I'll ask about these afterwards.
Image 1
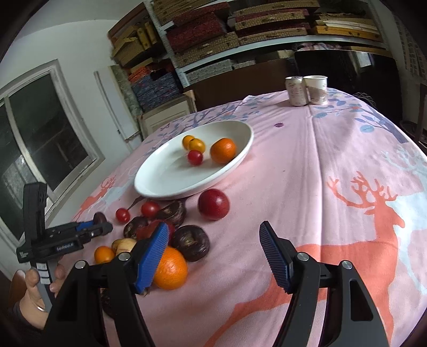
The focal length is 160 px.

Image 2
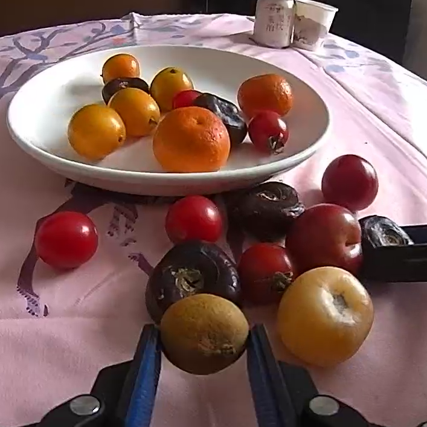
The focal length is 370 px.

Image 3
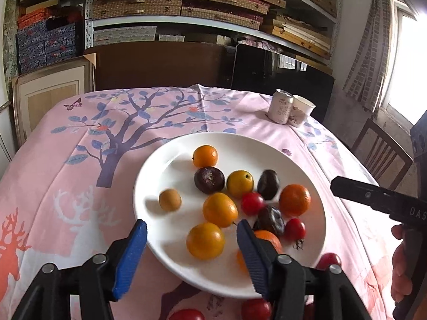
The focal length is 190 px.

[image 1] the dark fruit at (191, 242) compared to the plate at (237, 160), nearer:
dark fruit
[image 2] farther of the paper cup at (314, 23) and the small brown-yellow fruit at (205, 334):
paper cup
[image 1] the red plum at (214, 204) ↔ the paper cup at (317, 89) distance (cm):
44
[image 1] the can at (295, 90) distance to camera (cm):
39
